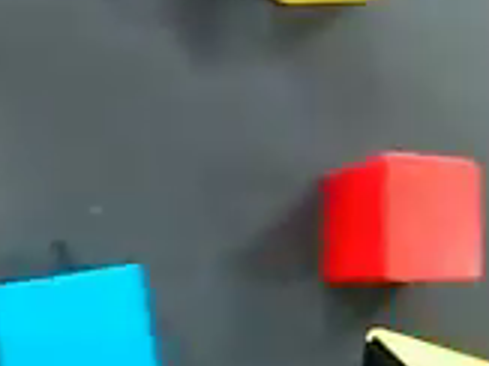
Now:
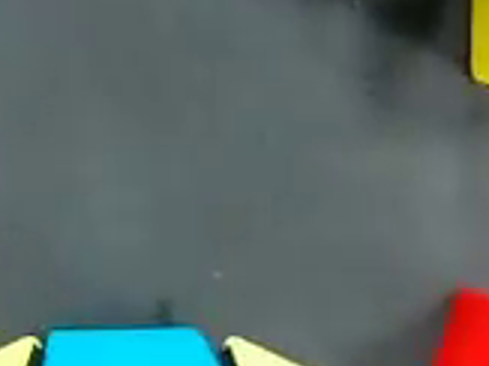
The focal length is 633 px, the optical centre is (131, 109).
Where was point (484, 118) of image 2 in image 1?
[302, 32]
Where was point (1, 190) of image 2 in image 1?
out of view
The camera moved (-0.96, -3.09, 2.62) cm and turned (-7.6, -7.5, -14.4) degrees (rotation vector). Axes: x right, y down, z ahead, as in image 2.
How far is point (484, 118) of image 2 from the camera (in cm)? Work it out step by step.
Match in image 1: (302, 32)
Lens distortion: too large to triangulate
Estimated depth: about 14.1 cm
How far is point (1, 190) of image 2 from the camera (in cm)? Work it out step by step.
Match in image 1: out of view, so can't triangulate
Estimated depth: about 12.6 cm
